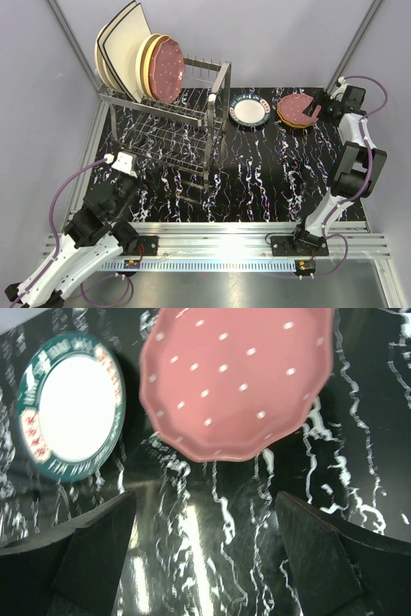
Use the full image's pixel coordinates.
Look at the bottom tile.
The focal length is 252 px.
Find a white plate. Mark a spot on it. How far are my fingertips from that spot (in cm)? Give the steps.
Where the fingertips would meet: pixel (205, 497), depth ≈ 14.9 cm
White plate: pixel (71, 404), depth ≈ 36.0 cm
Forward = object depth - fingertip depth = 36.0 - 14.9 = 21.1 cm
Right of the fingertips ≈ -19.5 cm
Down from the fingertips ≈ -10.6 cm
Straight-line distance = √(forward² + right² + down²) = √(21.1² + (-19.5)² + (-10.6)²) = 30.6 cm
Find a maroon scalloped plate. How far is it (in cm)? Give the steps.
Location: (237, 379)
Edge pixels: (140, 385), (323, 385)
Apparent size = 323 - 140 = 183 px
True size ≈ 18.3 cm
Distance from the camera = focal length × true size / apparent size = 252 × 18.3 / 183 = 25.2 cm
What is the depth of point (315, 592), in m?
0.095
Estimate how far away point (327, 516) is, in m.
0.101
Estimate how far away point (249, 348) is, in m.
0.241
